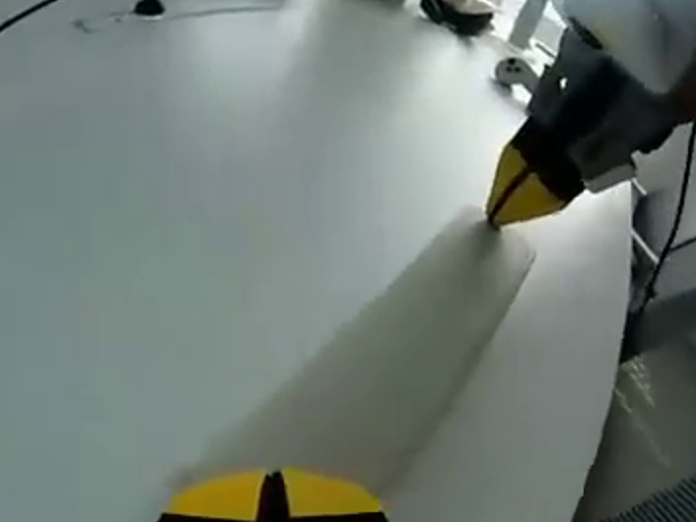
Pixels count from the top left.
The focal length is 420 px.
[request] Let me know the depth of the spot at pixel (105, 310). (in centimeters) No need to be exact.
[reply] Depth: 16 cm.
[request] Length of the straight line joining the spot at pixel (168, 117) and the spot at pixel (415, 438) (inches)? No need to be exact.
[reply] It's about 10 in.
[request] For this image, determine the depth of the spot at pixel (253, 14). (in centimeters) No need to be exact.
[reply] Its depth is about 47 cm.
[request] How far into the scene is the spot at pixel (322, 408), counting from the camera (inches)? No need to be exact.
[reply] Depth: 7 in.
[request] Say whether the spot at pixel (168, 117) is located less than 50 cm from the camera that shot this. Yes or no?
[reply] yes
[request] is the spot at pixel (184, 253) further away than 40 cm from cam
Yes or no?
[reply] no
